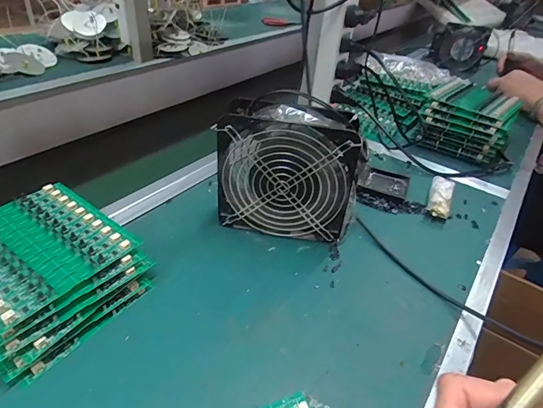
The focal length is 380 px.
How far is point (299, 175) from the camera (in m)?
0.411
